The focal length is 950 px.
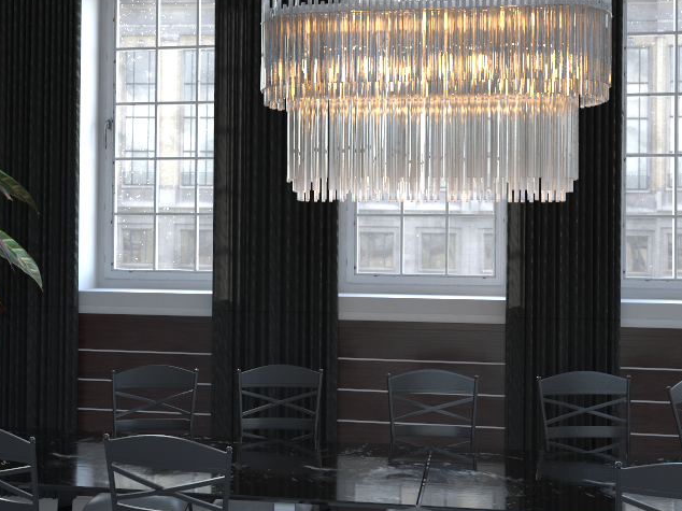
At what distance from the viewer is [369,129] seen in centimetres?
335

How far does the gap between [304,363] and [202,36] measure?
6.98ft

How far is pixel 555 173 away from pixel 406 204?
240cm

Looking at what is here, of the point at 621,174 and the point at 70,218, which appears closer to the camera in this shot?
the point at 621,174

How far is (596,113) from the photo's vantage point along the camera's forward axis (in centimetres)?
505

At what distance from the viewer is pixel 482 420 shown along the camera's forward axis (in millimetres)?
5252

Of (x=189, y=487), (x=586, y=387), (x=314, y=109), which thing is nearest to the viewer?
(x=189, y=487)

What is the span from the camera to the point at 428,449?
12.7 ft

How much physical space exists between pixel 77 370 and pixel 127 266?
2.38 ft

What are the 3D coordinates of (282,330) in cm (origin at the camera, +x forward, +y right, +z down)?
(539, -33, 42)

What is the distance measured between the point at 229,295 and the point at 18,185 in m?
1.31

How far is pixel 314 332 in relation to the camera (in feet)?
17.5

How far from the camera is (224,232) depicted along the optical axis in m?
5.41

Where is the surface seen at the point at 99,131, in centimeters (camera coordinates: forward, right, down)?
(595, -152, -78)

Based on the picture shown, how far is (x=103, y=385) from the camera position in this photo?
5610mm

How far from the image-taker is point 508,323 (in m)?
5.14

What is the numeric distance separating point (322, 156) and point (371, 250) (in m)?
2.34

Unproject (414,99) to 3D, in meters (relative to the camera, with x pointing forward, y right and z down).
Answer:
(3.33, 0.26, -0.55)

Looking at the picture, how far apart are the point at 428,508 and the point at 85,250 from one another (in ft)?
11.2

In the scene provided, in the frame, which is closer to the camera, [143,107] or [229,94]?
[229,94]

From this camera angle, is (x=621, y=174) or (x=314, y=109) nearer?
(x=314, y=109)

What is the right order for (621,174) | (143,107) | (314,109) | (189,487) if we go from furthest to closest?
1. (143,107)
2. (621,174)
3. (314,109)
4. (189,487)

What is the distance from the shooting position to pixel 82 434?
13.4 ft
